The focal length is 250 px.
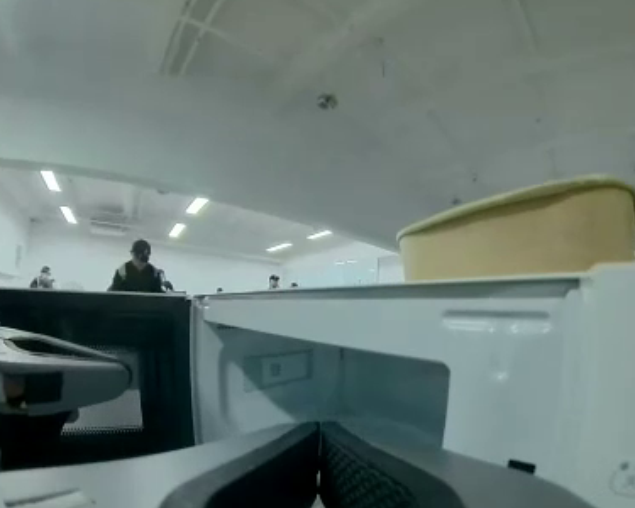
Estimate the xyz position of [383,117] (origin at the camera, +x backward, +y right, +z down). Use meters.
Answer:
(-2.973, 0.780, -1.664)

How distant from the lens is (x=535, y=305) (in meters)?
0.065

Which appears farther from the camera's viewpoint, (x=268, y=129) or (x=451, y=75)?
(x=268, y=129)

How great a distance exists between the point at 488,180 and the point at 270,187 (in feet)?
10.510

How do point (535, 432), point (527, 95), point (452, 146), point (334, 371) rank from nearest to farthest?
point (535, 432) < point (334, 371) < point (527, 95) < point (452, 146)

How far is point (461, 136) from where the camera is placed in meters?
2.963

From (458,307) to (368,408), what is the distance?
42.2 cm

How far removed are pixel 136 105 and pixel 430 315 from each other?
3229 millimetres

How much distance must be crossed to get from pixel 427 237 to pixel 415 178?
4167 mm

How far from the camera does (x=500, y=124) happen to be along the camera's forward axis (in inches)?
103.43

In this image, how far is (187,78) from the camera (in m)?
2.444

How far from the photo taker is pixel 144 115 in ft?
7.411

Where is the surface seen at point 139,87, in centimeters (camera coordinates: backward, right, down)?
(-220.0, -180.5, -179.3)

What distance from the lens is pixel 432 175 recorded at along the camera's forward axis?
3738mm

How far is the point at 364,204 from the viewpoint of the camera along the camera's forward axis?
376.4 centimetres

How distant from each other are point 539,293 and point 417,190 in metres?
4.501

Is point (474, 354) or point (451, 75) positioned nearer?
point (474, 354)

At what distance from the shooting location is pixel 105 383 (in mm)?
130

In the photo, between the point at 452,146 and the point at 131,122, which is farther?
the point at 452,146

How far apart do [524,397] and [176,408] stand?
1.177 ft

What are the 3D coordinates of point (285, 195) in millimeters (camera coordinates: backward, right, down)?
(-3184, -393, -723)

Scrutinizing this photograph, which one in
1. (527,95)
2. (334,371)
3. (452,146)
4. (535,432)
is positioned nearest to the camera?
(535,432)

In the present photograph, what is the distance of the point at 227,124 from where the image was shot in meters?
2.708
